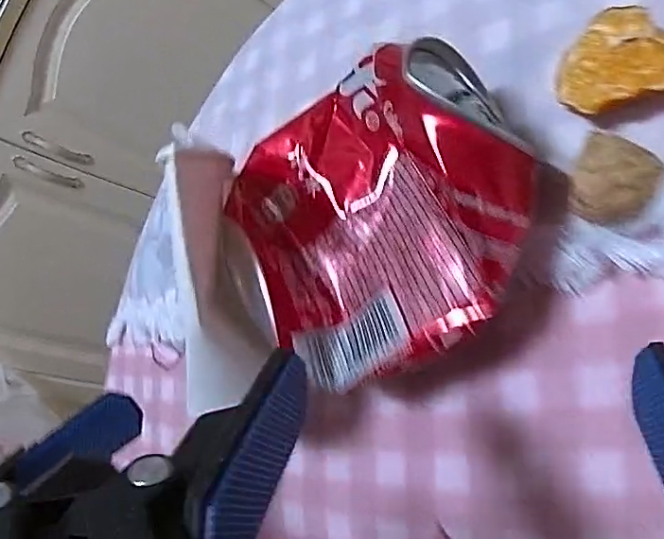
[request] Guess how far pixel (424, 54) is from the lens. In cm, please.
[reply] 15 centimetres.
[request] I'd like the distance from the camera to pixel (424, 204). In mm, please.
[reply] 158 millimetres.
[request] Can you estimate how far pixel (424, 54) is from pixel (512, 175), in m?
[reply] 0.04 metres.
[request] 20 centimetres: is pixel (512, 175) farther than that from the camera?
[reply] Nope.
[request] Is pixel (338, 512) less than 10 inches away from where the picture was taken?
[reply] Yep.
